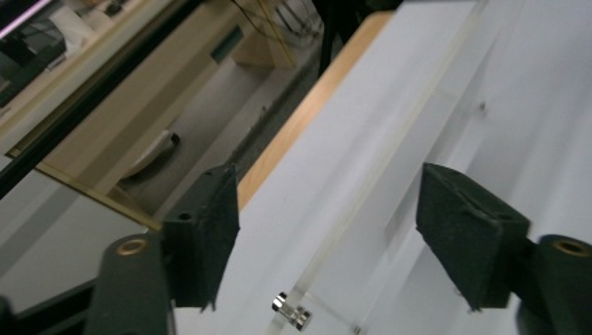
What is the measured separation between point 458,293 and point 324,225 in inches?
6.46

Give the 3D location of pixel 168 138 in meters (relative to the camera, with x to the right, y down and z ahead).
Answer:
(-0.776, -0.175, 1.832)

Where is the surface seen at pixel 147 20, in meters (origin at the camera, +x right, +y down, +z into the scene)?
(-0.584, -0.578, 1.179)

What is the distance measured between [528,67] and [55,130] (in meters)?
1.04

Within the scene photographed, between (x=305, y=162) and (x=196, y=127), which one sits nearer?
(x=305, y=162)

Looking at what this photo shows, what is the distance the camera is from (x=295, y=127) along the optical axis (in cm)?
54.0

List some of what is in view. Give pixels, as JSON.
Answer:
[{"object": "bolt", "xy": [292, 311]}]

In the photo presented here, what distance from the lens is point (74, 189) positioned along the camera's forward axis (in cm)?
117.0

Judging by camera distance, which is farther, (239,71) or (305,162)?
(239,71)

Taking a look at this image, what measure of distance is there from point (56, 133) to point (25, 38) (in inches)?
29.53

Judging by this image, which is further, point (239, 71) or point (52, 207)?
point (239, 71)

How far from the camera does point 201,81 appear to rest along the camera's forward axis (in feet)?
4.76

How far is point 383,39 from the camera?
0.56m

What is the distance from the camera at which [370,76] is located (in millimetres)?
515

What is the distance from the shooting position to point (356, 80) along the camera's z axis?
1.724ft

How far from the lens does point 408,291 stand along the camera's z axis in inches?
12.03

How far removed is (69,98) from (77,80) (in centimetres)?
7.1

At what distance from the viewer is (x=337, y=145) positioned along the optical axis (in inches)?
18.04
